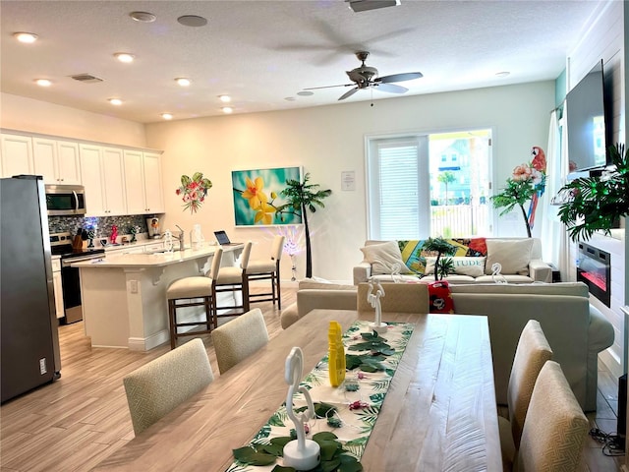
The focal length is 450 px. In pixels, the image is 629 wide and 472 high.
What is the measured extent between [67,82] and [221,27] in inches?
97.7

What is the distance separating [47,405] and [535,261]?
16.8 ft

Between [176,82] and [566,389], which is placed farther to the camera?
[176,82]

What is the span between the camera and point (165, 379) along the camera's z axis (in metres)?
1.53

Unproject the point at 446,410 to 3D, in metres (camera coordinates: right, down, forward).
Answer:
(0.40, 0.52, 1.35)

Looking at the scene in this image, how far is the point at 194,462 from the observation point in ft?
3.74

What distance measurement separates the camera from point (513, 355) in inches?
114

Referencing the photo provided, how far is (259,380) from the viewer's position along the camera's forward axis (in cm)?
167

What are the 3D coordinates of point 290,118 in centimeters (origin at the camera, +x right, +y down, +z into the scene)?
(-39, -189, 725)

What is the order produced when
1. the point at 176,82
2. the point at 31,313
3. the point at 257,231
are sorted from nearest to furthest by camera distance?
the point at 31,313, the point at 176,82, the point at 257,231

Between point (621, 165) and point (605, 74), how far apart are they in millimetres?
2028

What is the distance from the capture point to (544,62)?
522 centimetres

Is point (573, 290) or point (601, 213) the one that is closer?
point (601, 213)

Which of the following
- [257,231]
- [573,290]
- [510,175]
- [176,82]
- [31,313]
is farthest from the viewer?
[257,231]

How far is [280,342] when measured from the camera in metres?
2.10

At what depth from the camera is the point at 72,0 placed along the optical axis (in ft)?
10.3

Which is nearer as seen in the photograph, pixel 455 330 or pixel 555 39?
pixel 455 330

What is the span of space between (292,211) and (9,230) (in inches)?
172

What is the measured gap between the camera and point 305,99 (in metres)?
6.59

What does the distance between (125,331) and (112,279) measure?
543 mm

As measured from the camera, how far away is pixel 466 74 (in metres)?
5.61

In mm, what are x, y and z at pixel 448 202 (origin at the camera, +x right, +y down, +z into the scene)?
(2049, -518, 6867)

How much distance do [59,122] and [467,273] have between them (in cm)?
581
